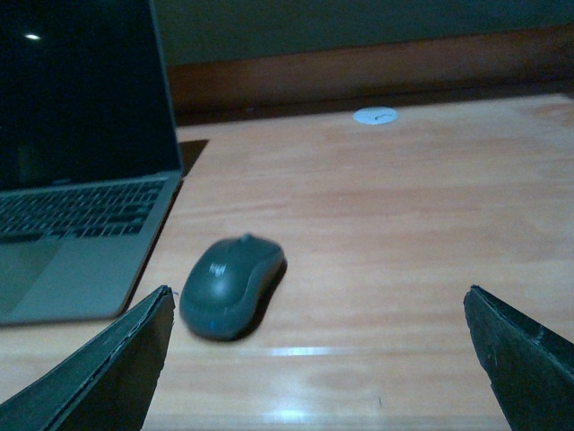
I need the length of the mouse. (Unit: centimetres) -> 8 centimetres
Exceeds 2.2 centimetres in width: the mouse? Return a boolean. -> true
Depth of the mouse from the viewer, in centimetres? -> 23 centimetres
